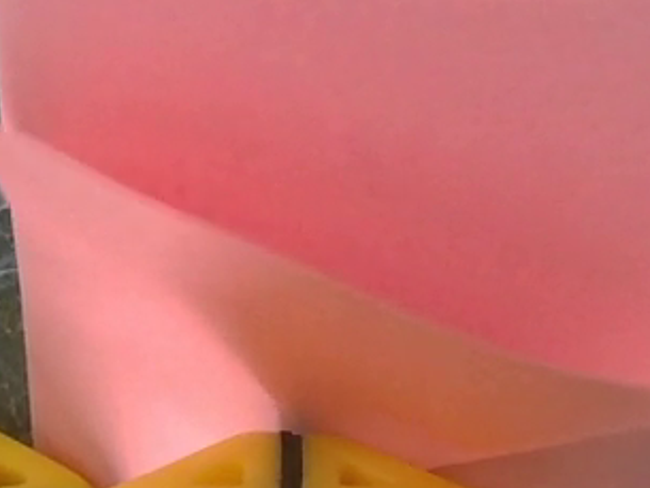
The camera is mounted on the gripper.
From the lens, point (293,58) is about 76 mm away.
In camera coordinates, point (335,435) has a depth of 91 mm.
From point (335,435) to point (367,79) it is 39 mm.
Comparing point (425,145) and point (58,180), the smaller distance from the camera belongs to point (425,145).
